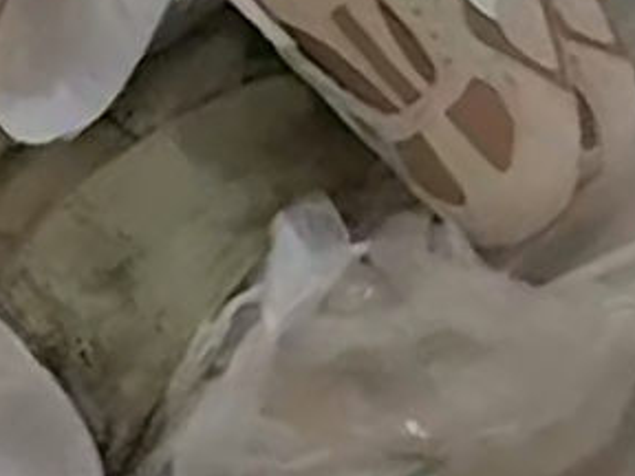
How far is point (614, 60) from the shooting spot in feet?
2.32

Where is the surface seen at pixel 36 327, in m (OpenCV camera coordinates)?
(-0.144, 0.046, 0.686)

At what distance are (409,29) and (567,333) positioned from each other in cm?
16.9

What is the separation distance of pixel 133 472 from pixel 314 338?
12.6 cm

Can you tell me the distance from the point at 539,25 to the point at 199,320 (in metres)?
0.23

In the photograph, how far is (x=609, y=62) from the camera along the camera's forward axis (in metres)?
0.70

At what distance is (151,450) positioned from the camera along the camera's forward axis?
69.0cm

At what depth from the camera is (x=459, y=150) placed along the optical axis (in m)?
0.67

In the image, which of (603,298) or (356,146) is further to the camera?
(356,146)

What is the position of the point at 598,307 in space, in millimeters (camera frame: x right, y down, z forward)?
(133, 33, 619)

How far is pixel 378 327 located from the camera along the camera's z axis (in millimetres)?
657

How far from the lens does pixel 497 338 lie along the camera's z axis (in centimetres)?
63.9

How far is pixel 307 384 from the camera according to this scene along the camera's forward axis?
2.168 feet

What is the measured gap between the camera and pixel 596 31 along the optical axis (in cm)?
70.2

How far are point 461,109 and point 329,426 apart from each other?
174 mm

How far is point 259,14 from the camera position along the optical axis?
2.201 ft

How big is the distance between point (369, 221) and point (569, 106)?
0.13m

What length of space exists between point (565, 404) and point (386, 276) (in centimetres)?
11.1

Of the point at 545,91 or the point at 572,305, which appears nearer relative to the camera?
the point at 572,305

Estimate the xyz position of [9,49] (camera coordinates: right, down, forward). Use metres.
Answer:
(-0.155, -0.095, 0.667)

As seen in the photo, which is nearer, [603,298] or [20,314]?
[603,298]
